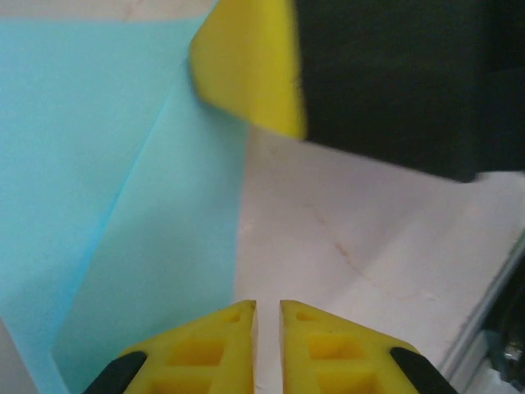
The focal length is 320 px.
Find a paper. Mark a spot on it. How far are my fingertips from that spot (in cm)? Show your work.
Where the fingertips would meet: at (268, 316), depth: about 9.4 cm
Paper: at (86, 88), depth: about 7.4 cm
Forward = object depth - fingertip depth = 7.4 - 9.4 = -2.0 cm
Right of the fingertips: about -4.2 cm
Down from the fingertips: about -6.0 cm
Distance = sqrt(forward^2 + right^2 + down^2) = sqrt((-2.0)^2 + (-4.2)^2 + (-6.0)^2) = 7.6 cm
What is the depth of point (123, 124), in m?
0.079
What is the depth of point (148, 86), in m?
0.082
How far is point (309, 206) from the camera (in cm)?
11.8
